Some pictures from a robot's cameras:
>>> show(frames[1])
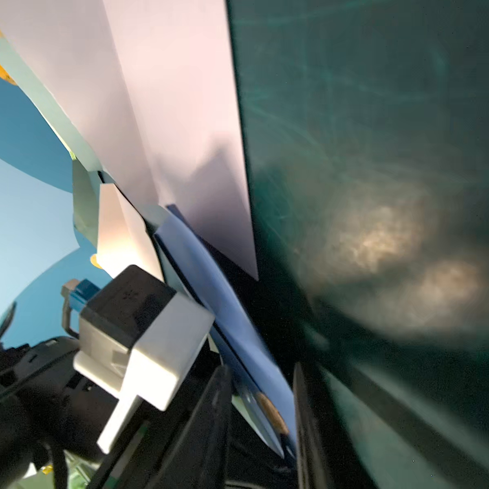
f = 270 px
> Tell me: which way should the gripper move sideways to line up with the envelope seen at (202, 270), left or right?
left
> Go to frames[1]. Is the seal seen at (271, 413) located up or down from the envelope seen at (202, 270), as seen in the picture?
down
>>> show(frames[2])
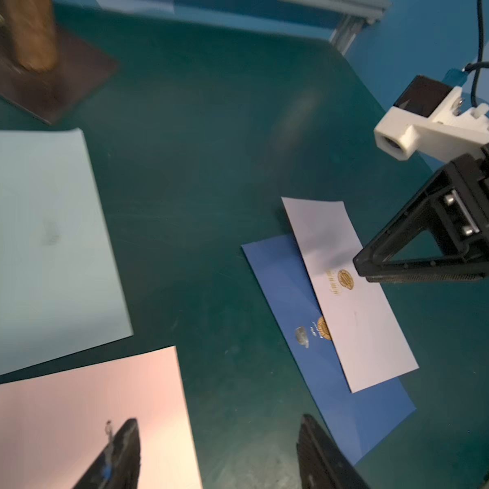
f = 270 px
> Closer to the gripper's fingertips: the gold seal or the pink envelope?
the pink envelope
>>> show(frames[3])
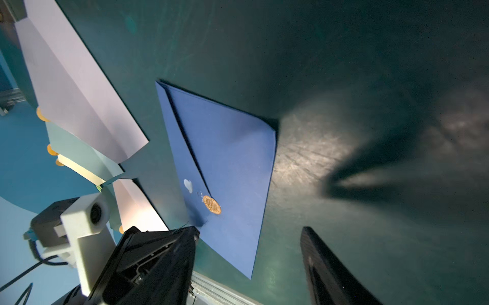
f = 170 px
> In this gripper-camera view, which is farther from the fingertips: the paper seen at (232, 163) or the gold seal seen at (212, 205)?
the gold seal
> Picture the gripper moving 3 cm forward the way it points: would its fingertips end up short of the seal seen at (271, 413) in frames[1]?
nope
